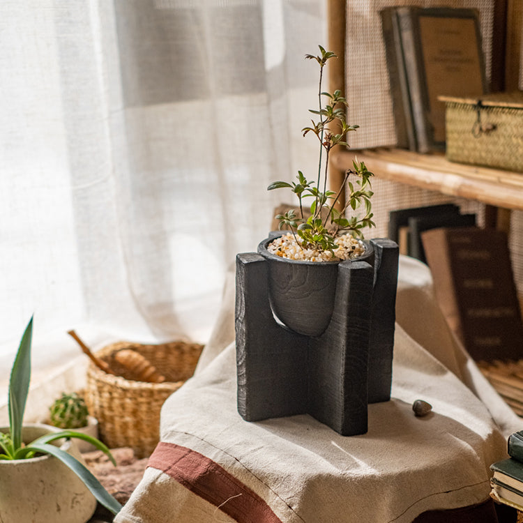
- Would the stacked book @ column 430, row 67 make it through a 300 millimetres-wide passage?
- Yes
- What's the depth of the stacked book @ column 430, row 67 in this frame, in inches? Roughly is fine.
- Roughly 64 inches
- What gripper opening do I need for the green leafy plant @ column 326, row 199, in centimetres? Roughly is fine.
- Roughly 10 centimetres
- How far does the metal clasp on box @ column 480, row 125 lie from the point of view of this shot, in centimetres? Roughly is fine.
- Roughly 146 centimetres
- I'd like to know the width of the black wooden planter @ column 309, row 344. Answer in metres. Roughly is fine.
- Roughly 0.17 metres
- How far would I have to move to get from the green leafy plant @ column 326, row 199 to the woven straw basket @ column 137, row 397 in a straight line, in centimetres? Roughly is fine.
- Roughly 52 centimetres
